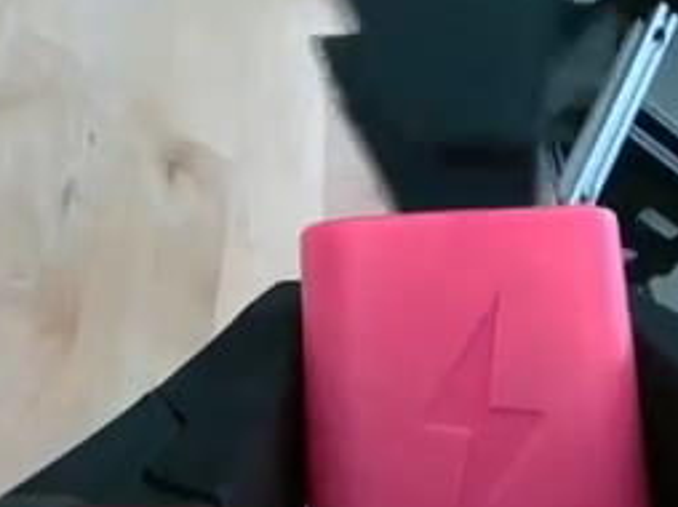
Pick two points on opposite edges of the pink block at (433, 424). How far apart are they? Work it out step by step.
True span ≈ 3.1 cm
Edges: (307, 429), (638, 418)
Span in pixels = √((638 - 307)² + (429 - 418)²) = 331 px
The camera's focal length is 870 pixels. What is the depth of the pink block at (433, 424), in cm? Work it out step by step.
Depth = focal length · true span / span in pixels = 870 · 3.1 / 331 = 8.1 cm
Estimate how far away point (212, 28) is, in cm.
38.4
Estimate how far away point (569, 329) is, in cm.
8.0
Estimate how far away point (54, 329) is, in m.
0.251
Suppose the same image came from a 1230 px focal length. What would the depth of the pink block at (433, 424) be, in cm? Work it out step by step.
Depth = focal length · true span / span in pixels = 1230 · 3.1 / 331 = 11.5 cm
